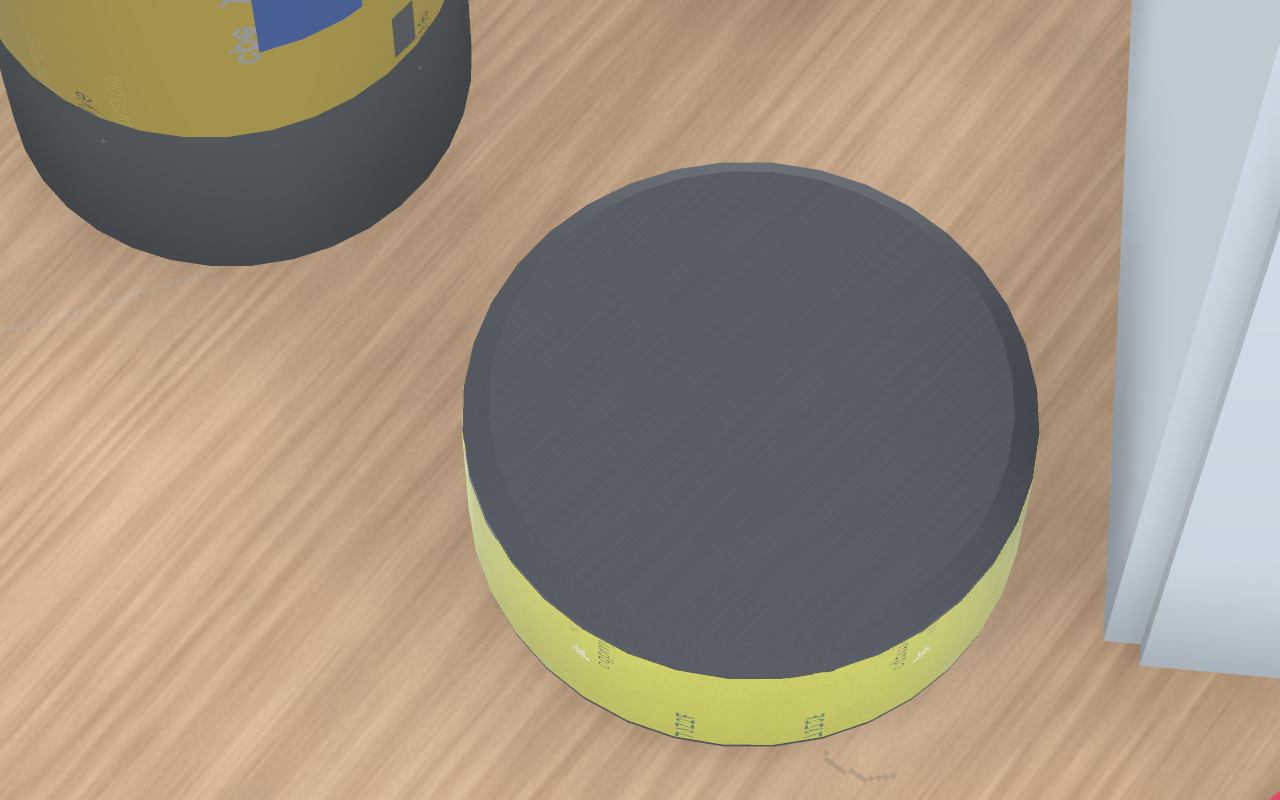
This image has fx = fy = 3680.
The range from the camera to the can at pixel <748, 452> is fifty-three centimetres.
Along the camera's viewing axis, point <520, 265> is fifty-five centimetres out.
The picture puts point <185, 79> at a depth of fifty-four centimetres.
